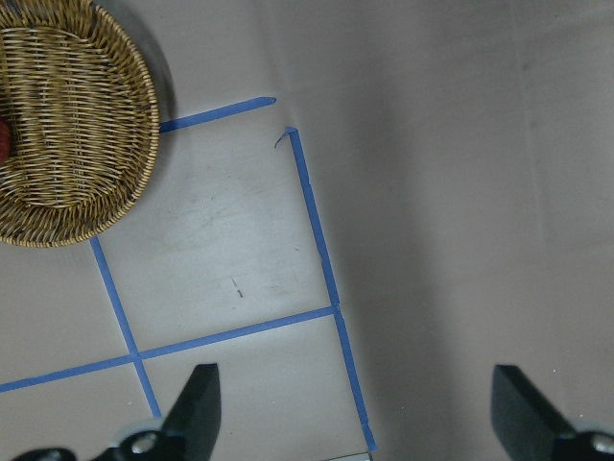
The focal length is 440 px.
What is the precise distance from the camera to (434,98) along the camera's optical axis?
1.479 ft

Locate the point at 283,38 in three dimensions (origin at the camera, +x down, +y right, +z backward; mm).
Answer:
(-187, -27, -436)

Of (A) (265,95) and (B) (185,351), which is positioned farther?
(B) (185,351)

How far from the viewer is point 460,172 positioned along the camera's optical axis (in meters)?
0.466

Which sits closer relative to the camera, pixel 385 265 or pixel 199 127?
pixel 199 127

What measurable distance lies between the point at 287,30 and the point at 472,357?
40.7cm

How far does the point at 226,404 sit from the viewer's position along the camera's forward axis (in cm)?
51.3

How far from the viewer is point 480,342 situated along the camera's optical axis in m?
0.506

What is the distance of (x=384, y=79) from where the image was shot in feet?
1.463

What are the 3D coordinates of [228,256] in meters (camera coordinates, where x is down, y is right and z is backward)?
(0.029, -0.089, -0.478)

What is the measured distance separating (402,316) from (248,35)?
1.103 feet

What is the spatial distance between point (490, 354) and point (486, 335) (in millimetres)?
25

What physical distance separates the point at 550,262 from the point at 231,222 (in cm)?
35.1

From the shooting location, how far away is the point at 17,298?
481mm

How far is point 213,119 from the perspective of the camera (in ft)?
1.474

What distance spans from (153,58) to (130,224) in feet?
0.557

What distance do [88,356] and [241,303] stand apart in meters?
0.183

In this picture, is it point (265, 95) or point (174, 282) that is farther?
point (174, 282)

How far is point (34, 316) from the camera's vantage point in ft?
1.594

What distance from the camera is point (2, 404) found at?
1.662 ft

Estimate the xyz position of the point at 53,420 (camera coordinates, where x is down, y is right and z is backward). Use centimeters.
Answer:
(22.1, -29.9, -51.2)
